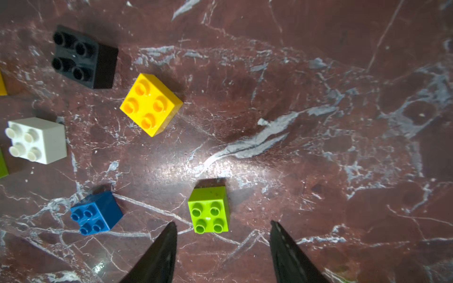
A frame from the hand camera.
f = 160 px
Please report the left/right offset of the orange-yellow brick at (151, 105) from the gripper.

Laterally, the orange-yellow brick at (151, 105) lies away from the gripper tips by 0.054 m left.

What's the left-right separation from the fingertips to the small blue brick at (96, 213)?

The lateral shift required before the jaws line up with the small blue brick at (96, 213) is 0.124 m left.

my fingertips and the lime green brick at (208, 199): how far apart?

From the end effector fingertips to the lime green brick at (208, 199) it is 0.043 m.

How far forward, along the gripper's axis, is the small blue brick at (96, 213) from the tips of the jaws?

The forward distance from the fingertips along the gripper's pointing direction to the small blue brick at (96, 213) is 0.044 m.

